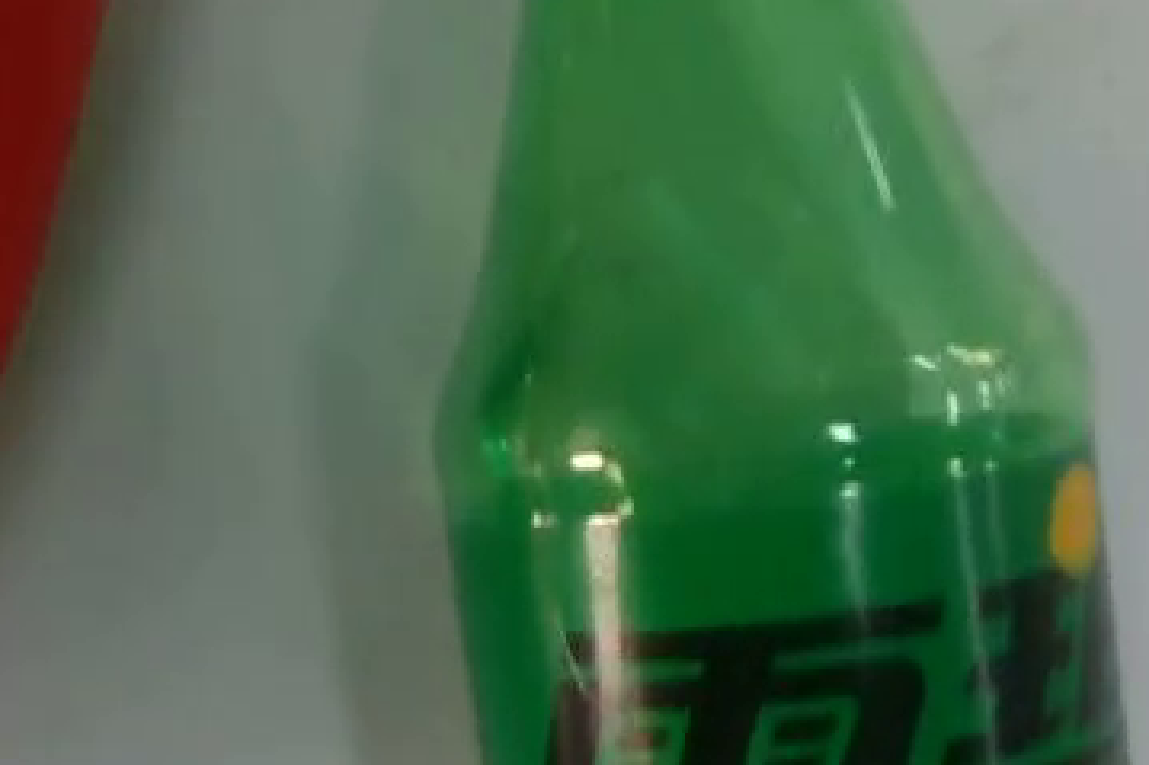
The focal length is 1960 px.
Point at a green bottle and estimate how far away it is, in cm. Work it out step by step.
Pixel: (772, 465)
Edges: (454, 568), (1097, 500)
Size in pixels = √((1097 − 454)² + (568 − 500)²) = 647 px
True size ≈ 5.8 cm
Depth = focal length × true size / size in pixels = 1960 × 5.8 / 647 = 17.6 cm
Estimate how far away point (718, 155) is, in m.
0.177
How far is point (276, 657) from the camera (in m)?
0.213
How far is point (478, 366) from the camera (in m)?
0.190
